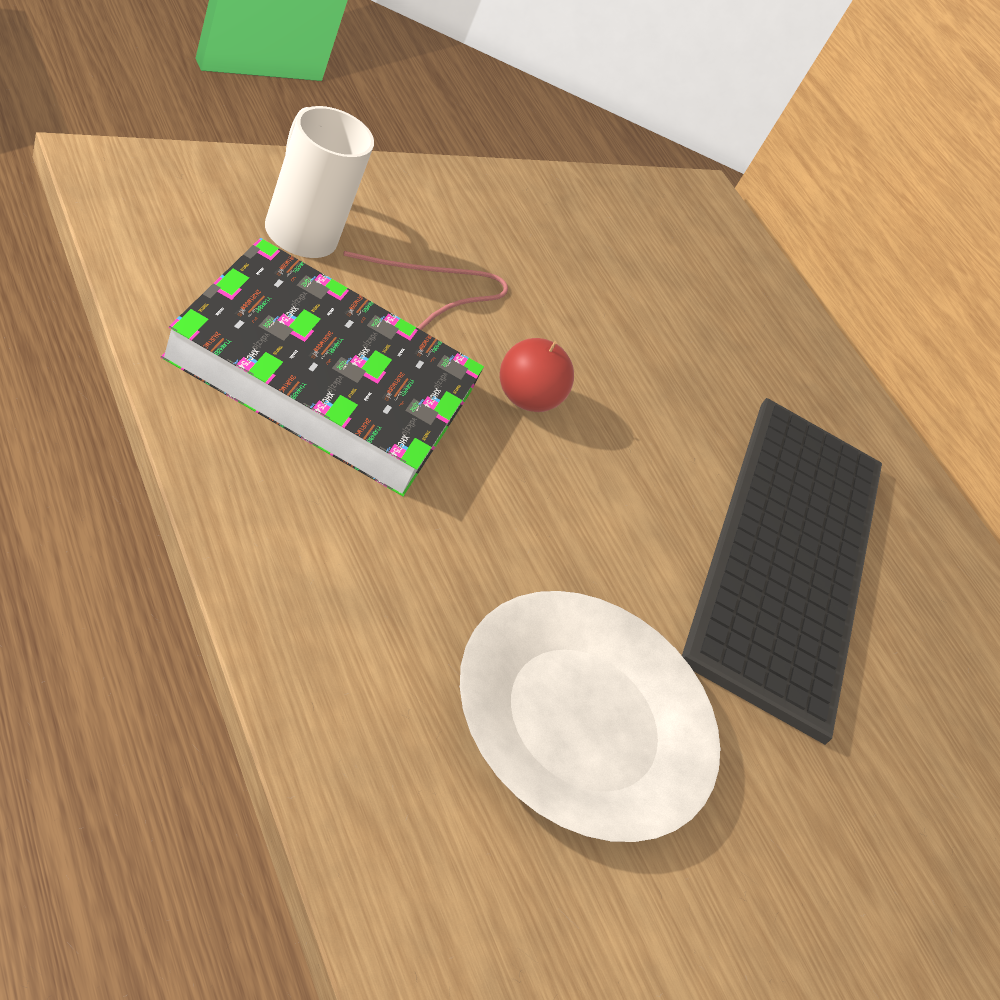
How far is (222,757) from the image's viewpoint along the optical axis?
70.08 inches

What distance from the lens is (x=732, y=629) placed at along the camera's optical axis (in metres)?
1.007

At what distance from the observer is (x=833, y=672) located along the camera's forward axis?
40.07 inches

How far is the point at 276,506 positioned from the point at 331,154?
0.312 metres

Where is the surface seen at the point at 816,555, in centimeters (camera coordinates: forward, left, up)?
(110.7, -27.5, -4.8)

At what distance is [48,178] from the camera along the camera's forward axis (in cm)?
107.9

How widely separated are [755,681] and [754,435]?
29.1 cm

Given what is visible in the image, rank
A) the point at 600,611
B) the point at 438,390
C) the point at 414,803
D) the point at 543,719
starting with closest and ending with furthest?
the point at 414,803 → the point at 543,719 → the point at 600,611 → the point at 438,390

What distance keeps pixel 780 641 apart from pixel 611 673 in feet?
0.521

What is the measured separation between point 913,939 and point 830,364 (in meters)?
0.632

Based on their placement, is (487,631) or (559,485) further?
(559,485)

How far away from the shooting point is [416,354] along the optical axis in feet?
3.434

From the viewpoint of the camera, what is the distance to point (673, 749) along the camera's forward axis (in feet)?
3.009

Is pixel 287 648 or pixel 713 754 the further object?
pixel 713 754

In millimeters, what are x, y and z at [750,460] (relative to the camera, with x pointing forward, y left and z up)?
(1158, -228, 36)

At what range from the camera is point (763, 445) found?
117.4cm

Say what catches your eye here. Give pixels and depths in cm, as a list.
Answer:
- plate (589, 716): 91.3 cm
- keyboard (787, 572): 107.7 cm

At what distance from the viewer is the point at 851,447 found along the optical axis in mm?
1231
